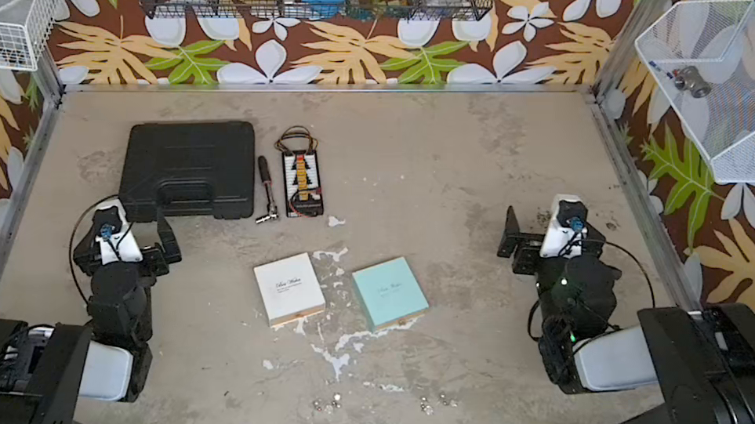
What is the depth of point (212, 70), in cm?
124.1
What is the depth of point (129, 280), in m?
0.696
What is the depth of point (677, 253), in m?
1.039
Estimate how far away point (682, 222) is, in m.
1.021
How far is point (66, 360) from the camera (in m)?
0.484
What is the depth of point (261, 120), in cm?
117.9
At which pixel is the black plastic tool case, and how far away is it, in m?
(171, 168), 1.035 m
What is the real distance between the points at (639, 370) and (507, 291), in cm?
37.2
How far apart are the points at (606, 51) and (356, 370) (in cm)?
84.0
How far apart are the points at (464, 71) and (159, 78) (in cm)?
66.5
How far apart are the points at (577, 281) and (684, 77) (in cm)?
40.8
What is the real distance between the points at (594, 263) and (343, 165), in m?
0.489
